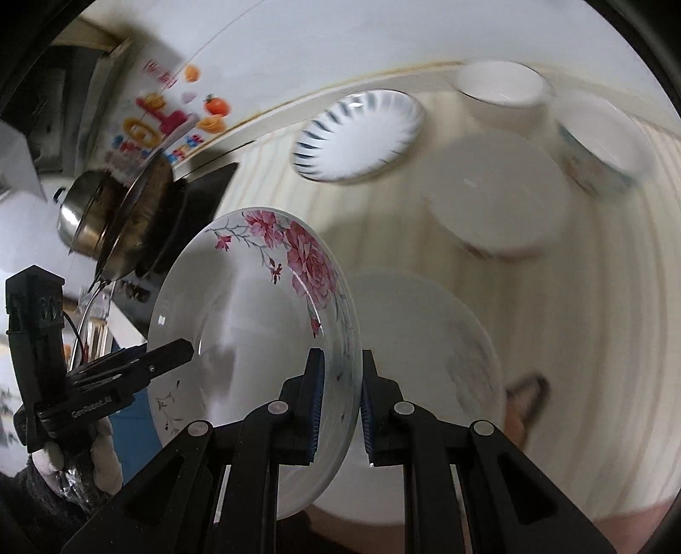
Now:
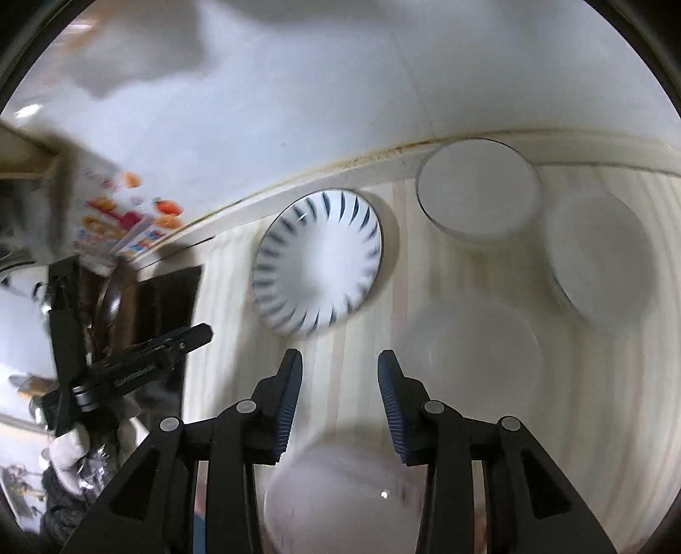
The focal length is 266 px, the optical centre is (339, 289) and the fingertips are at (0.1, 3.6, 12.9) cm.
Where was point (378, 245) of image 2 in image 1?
[418, 124]
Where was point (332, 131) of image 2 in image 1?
[387, 41]
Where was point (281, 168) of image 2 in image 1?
[337, 70]
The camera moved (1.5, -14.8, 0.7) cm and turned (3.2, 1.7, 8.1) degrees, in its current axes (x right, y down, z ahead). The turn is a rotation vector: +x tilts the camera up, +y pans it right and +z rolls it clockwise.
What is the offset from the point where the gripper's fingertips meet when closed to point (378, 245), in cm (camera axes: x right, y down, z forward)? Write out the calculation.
In image 1: (418, 124)
Lens distortion: too large to triangulate
Estimated depth: about 28.2 cm
Right of the camera: about 4.2 cm
Down from the camera: about -4.8 cm
Offset = (right, down, depth) - fingertips = (4.2, -4.8, 28.2) - (0.1, 3.6, 12.9) = (4.1, -8.4, 15.3) cm
If I closed now, would that point be between the fingertips? no
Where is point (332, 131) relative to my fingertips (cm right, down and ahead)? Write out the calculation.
In image 1: (387, 41)
Lens distortion: too large to triangulate
Estimated depth: about 23.6 cm
Right of the camera: about -0.6 cm
Down from the camera: about -16.0 cm
Offset = (right, down, depth) - fingertips = (-0.6, -16.0, 23.6) - (0.1, 3.6, 12.9) = (-0.7, -19.6, 10.7) cm
If I closed now, would that point be between the fingertips? no
